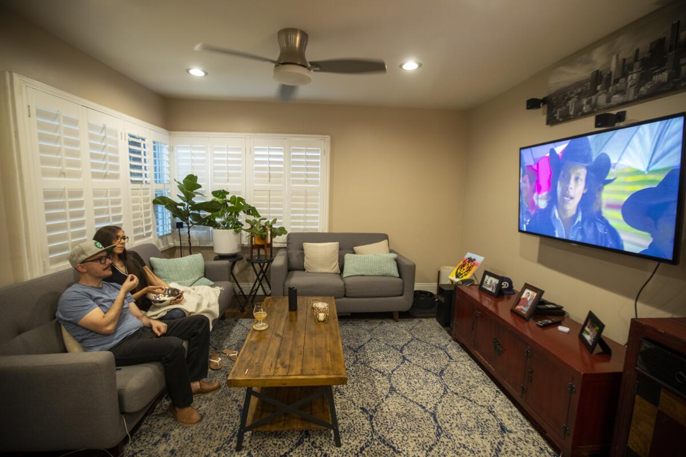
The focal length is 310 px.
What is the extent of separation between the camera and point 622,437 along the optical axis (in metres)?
1.56

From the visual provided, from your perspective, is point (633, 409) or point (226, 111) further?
point (226, 111)

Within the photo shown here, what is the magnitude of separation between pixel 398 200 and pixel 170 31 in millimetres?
3135

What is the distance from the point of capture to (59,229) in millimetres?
2320

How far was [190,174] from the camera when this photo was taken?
385 centimetres

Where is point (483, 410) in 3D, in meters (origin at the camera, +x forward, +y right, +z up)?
(2.14, 0.97, -1.26)

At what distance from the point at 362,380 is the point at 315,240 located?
2.04 m

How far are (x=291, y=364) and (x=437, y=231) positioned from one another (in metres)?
3.22

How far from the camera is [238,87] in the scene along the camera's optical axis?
138 inches

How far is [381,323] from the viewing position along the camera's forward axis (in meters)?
3.54

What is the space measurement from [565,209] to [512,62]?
1.35 meters

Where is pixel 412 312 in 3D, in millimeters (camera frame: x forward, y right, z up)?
(3771, 846, -1020)

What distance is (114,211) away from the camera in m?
2.95

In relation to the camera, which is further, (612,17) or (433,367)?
(433,367)

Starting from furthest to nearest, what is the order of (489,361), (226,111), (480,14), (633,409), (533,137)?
1. (226,111)
2. (533,137)
3. (489,361)
4. (480,14)
5. (633,409)

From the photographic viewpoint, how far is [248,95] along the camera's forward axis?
3.84m

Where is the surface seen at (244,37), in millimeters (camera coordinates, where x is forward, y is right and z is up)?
(2311, -736, 1426)

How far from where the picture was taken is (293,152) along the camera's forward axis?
4.18 metres

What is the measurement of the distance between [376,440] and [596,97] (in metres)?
2.82

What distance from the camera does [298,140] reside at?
13.6 ft

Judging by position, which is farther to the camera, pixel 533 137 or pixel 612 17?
pixel 533 137

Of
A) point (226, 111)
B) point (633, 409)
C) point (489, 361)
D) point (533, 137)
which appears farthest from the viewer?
point (226, 111)

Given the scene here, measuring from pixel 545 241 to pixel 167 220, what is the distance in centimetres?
428
